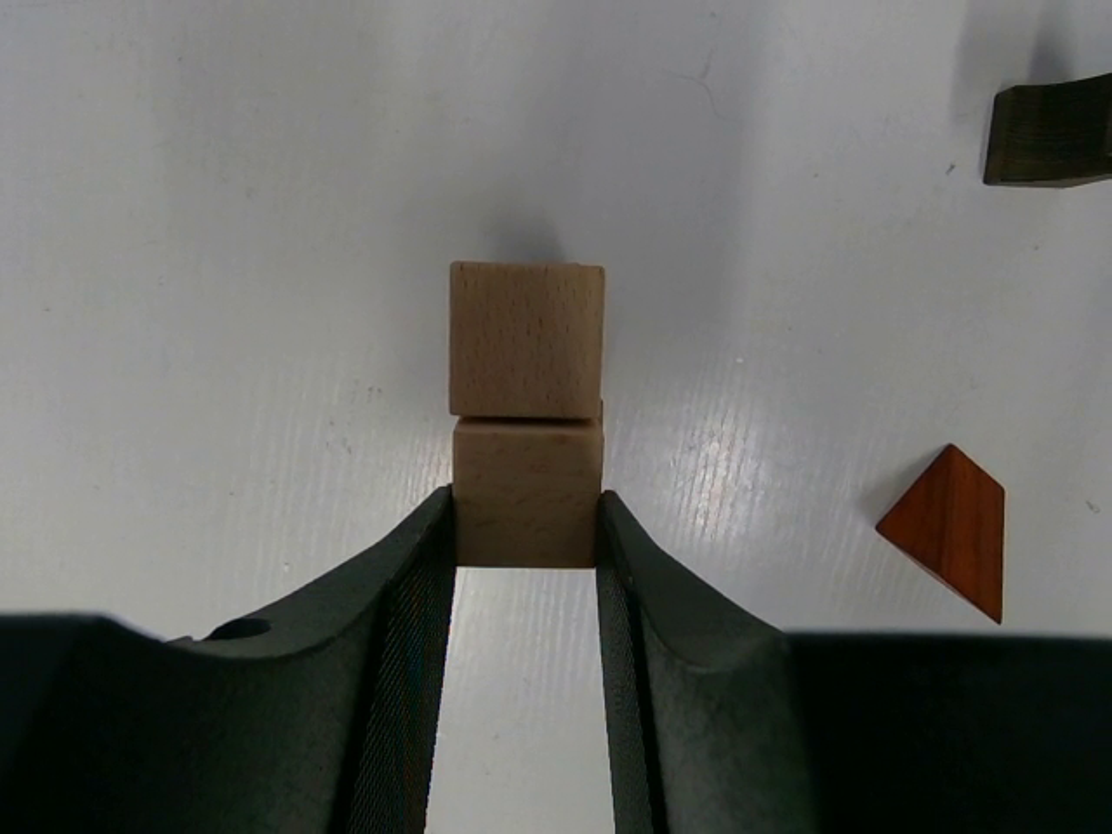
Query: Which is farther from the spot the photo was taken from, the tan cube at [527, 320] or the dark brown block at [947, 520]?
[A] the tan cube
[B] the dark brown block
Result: B
